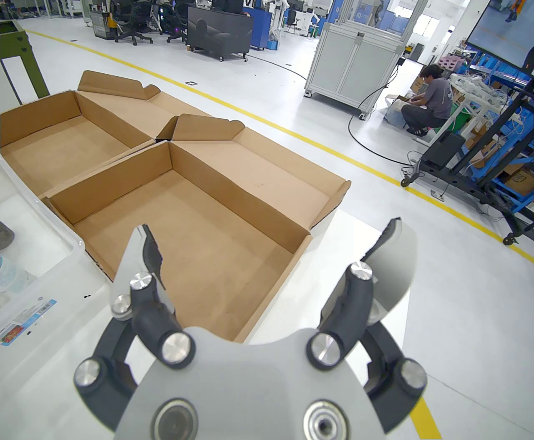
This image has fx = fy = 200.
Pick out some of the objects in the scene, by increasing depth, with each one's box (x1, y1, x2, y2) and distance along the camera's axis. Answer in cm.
1. open cardboard box: [45, 115, 350, 341], 39.3 cm
2. open cardboard box: [0, 91, 154, 198], 42.6 cm
3. open cardboard box: [77, 70, 209, 140], 55.6 cm
4. green bucket: [433, 103, 471, 133], 183.0 cm
5. white metal cabinet: [305, 0, 427, 119], 213.6 cm
6. white plastic bag: [384, 99, 408, 128], 236.8 cm
7. black office chair: [111, 0, 153, 45], 303.2 cm
8. black office chair: [167, 0, 196, 42], 345.3 cm
9. blue cabinet: [243, 7, 272, 49], 368.2 cm
10. black office chair: [286, 9, 299, 34], 561.8 cm

